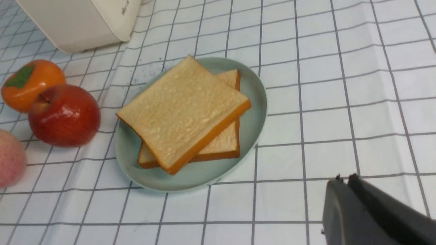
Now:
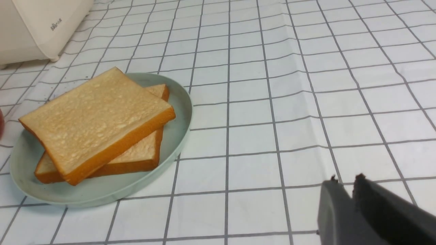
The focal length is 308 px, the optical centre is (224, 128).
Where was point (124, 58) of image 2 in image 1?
[191, 36]
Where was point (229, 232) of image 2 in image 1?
[309, 219]
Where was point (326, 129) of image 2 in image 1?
[403, 114]
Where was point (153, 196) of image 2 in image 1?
[239, 182]
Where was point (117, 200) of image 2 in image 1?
[208, 185]
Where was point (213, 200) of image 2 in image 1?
[292, 188]
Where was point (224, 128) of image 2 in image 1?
[298, 113]
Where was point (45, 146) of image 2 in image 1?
[144, 140]
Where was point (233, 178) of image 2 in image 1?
[310, 166]
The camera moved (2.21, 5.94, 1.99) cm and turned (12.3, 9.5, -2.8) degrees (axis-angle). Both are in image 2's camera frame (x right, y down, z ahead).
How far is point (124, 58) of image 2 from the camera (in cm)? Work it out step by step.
In image 1: (191, 36)
Lens distortion: small
Without the rotation = (191, 36) rotated by (-12.3, -9.5, 2.8) degrees = (143, 100)
Shift in y = 100 − 58 = 42 px
Pixels from centre = 100 − 128 = -28 px
Depth = (focal length × move down − pixels from centre × move ahead) / shift = (308 × 5.94 − (-28) × 1.99) / 42 = (1829.52 − (-55.72)) / 42 = 1885.24 / 42 = 44.9 cm
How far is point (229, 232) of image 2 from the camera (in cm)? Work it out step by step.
In image 1: (309, 219)
Lens distortion: small
Without the rotation = (309, 219) rotated by (-12.3, -9.5, 2.8) degrees = (255, 296)
Shift in y = 296 − 232 = 64 px
Pixels from centre = 296 − 128 = 168 px
Depth = (focal length × move down − pixels from centre × move ahead) / shift = (308 × 5.94 − 168 × 1.99) / 64 = (1829.52 − 334.32) / 64 = 1495.2 / 64 = 23.4 cm
